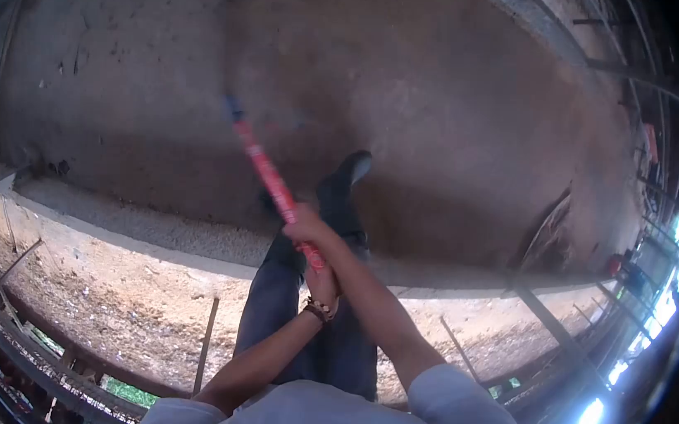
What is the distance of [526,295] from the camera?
1.315 m

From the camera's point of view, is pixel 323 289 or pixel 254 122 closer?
pixel 323 289

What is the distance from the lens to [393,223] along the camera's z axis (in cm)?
116.6

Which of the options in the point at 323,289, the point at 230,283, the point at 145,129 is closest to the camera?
the point at 323,289

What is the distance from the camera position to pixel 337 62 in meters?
0.881

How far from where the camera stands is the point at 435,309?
4.974 feet

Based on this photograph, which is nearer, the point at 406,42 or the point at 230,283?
the point at 406,42

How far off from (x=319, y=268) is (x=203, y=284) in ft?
3.193

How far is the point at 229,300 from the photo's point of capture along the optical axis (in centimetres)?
120.4

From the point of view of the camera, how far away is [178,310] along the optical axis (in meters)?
1.171

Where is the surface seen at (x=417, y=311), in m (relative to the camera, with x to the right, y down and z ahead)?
(0.508, 0.630, 1.479)

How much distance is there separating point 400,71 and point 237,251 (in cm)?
97.5

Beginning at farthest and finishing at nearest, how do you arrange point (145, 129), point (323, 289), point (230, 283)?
point (230, 283)
point (145, 129)
point (323, 289)

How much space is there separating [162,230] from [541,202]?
2.122m

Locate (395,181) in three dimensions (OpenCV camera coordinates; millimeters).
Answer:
(248, -132, 1093)

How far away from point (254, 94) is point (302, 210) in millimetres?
652

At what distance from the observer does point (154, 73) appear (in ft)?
2.356

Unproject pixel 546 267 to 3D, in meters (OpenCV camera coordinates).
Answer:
(1.662, 0.447, 1.477)

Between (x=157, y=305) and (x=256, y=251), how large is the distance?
2.760 ft

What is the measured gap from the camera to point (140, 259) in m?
1.032

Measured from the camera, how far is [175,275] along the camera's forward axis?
1090mm

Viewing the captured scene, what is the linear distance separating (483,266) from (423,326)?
1.870 feet
